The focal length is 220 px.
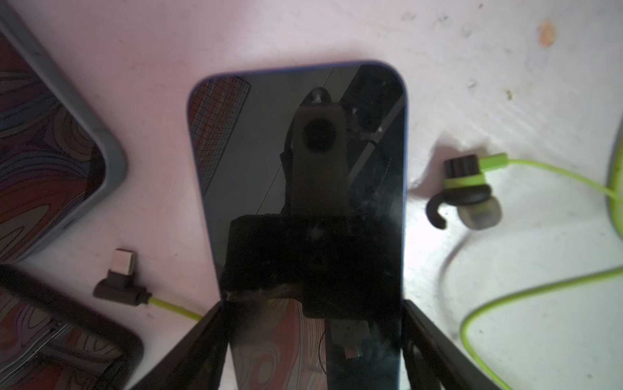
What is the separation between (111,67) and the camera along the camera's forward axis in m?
0.074

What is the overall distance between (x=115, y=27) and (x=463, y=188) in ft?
0.416

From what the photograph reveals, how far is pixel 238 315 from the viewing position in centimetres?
8.7

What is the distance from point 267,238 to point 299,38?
0.214ft

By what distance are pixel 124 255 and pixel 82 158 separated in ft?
0.124

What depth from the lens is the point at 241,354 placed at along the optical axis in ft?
0.300

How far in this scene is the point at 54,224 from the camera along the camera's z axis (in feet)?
0.273

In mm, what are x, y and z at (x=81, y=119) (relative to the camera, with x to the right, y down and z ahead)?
(-77, -23, 72)

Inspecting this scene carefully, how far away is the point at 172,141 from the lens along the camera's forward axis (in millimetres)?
80

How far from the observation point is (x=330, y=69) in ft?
0.227

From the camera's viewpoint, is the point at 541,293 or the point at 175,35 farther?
the point at 541,293

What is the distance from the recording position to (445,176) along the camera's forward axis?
82 millimetres

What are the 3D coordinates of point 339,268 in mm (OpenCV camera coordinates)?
(10, 27, 81)

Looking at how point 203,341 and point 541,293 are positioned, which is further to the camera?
point 541,293

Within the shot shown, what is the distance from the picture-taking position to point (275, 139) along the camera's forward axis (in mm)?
73

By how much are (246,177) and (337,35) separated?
5.4 cm

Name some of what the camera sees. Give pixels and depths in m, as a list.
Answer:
- blue phone [296, 169]: 0.075 m
